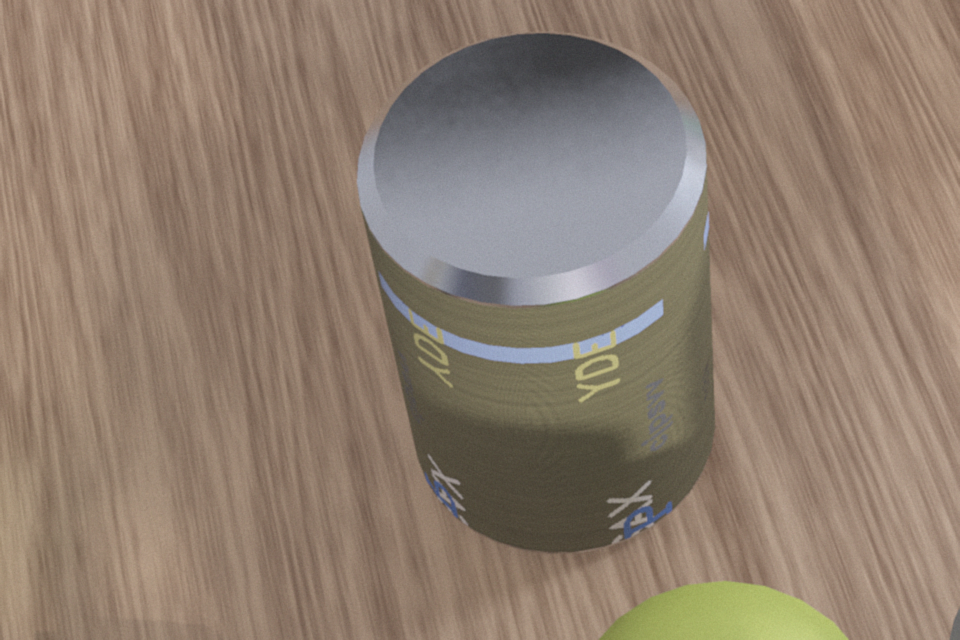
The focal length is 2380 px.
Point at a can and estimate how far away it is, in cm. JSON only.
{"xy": [546, 285], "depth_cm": 48.0}
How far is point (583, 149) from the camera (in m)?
0.497
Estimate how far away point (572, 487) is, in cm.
53.9
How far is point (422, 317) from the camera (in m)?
0.500
